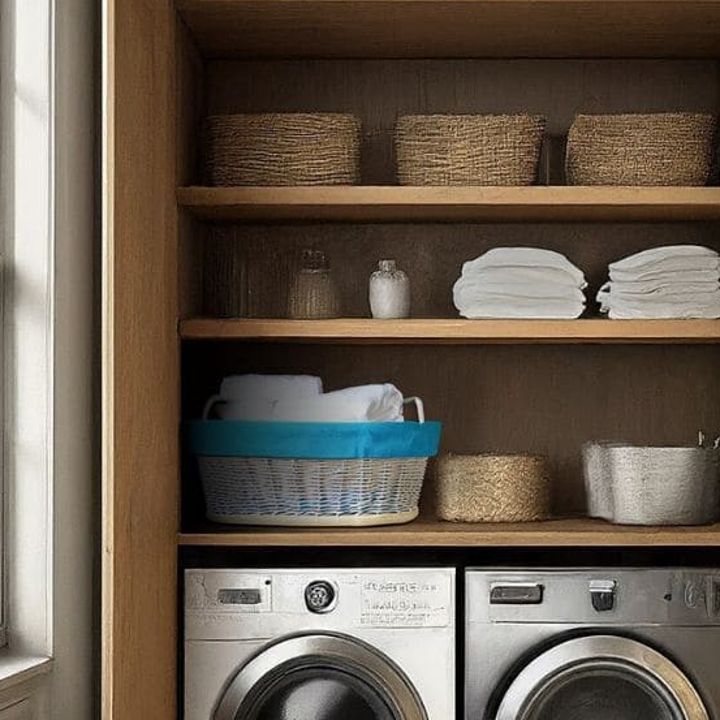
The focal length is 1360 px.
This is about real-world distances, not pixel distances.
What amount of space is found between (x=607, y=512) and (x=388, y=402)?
0.59 m

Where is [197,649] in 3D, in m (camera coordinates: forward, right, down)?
(3.09, -0.37, 0.66)

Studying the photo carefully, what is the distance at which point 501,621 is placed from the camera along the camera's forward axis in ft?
9.97

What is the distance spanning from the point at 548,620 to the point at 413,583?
318 millimetres

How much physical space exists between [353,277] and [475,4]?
2.62 feet

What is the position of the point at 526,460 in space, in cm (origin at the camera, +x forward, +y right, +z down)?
(324, 40, 24)

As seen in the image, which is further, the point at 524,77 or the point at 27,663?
the point at 524,77

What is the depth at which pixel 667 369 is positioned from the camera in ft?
11.6

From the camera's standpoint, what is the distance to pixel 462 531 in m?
3.11

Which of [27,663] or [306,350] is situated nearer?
[27,663]

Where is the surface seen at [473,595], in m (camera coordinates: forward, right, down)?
(3.06, 0.26, 0.53)

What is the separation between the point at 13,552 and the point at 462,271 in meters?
1.27

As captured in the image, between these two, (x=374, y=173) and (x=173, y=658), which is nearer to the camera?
(x=173, y=658)

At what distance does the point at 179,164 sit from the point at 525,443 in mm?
1125

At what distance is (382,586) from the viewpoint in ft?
10.0

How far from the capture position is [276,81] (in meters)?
3.66

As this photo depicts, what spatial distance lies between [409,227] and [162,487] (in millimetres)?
1031

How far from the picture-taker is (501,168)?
3.25 m

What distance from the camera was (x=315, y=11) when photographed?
326 centimetres

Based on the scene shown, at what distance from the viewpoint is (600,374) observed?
356 cm

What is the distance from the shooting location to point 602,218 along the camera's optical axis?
135 inches
